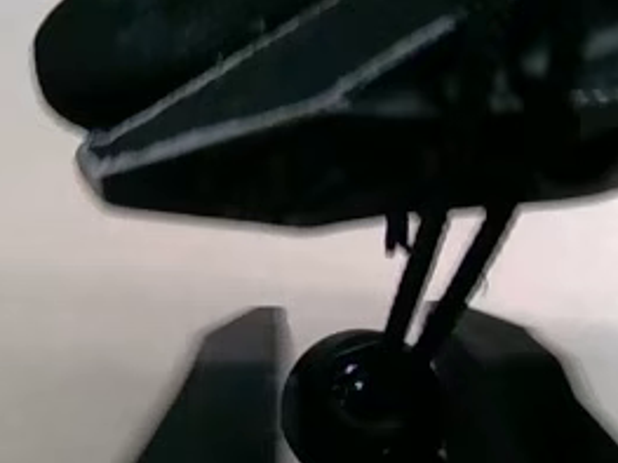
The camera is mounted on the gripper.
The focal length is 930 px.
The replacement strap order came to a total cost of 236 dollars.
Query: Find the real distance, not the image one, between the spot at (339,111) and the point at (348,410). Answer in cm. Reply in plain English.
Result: Just about 3.2 centimeters.
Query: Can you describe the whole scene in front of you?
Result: A large black item with lighter grey piping fills the top of the view, and two thin dark straps or cords run down from it to a glossy, round black object at the bottom. Blurry dark shapes that look like gripper fingers sit on either side of the round object. The background is a plain, pale surface.
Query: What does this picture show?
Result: It shows a close-up of a dark item with grey trim and two black cords or straps hanging from it, in front of a pale background, with a shiny black rounded object below.
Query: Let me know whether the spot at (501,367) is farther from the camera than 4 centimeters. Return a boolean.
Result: True
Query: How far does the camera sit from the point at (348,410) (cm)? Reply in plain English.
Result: About 8.8 centimeters from the camera.
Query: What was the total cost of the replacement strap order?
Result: 236 dollars
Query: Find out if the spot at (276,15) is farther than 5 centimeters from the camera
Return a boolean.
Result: True
